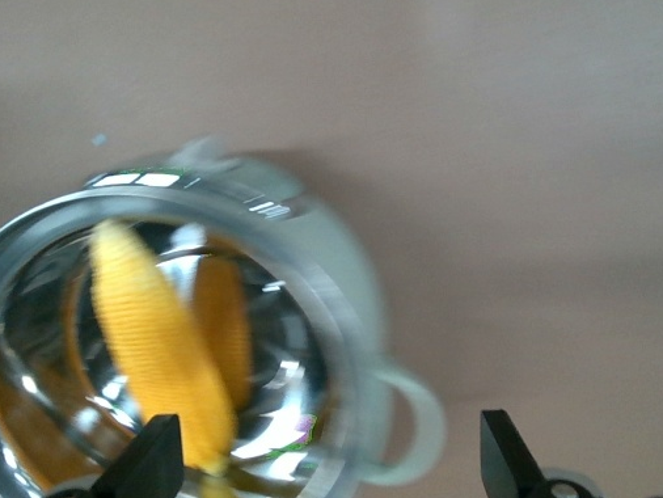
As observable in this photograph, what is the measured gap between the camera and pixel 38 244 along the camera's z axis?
275 mm

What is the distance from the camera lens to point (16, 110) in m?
0.39

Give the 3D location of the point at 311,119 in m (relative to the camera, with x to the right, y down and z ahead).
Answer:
(-0.014, -0.092, 0.361)

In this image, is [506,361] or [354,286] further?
[506,361]

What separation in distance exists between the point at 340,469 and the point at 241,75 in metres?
0.27

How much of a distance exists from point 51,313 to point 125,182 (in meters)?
0.11

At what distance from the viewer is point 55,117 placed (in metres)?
0.39

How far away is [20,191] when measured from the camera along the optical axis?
0.41m

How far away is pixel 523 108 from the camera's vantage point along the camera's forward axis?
34.1 centimetres

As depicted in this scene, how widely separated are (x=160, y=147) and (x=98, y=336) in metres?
0.14

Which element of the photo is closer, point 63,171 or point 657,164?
point 657,164

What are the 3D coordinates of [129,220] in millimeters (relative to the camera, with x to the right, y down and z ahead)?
(-105, -15, 273)

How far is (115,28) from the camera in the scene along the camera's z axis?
1.197 feet

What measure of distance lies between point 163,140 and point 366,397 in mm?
237

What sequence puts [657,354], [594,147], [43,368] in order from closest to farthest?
1. [43,368]
2. [594,147]
3. [657,354]

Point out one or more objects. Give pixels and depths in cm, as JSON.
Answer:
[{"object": "brown counter", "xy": [574, 115], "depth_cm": 33.8}]

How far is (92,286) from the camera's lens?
0.32m

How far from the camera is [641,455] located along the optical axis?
1.284 ft
